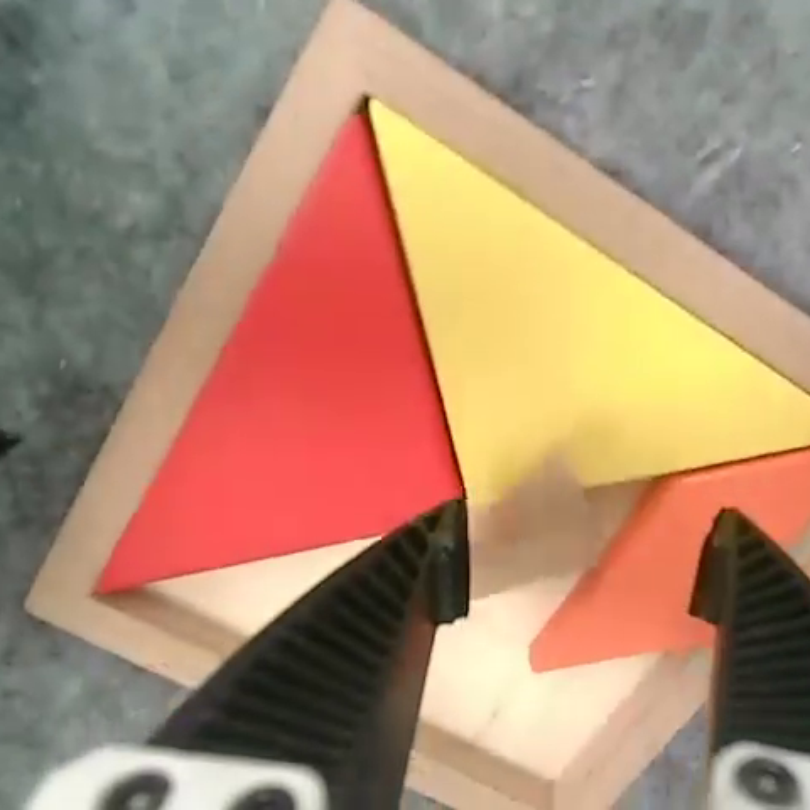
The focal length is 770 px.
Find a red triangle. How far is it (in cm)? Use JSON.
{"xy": [282, 424], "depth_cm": 13.3}
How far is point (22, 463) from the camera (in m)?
0.14
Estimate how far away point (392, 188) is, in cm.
11.9
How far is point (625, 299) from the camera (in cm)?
12.6
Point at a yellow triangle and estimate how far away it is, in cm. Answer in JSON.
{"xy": [567, 338], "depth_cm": 12.8}
